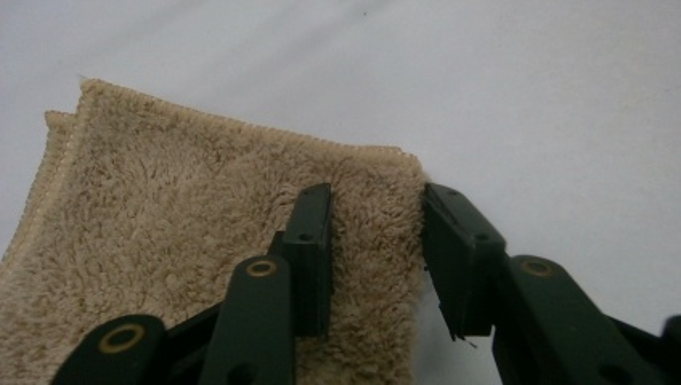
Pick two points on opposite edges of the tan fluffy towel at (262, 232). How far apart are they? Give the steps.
Real span ≈ 11.0 cm
Opposite edges: (17, 231), (418, 233)
Span in the image = √((418 − 17)² + (233 − 231)²) = 401 px
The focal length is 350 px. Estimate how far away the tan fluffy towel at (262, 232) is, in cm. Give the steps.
Depth = focal length × real span ÷ span in the image = 350 × 11.0 ÷ 401 = 9.6 cm
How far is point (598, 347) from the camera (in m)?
0.049
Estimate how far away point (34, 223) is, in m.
0.095
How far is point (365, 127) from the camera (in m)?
0.137
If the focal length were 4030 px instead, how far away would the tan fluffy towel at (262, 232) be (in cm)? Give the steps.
Depth = focal length × real span ÷ span in the image = 4030 × 11.0 ÷ 401 = 110.5 cm
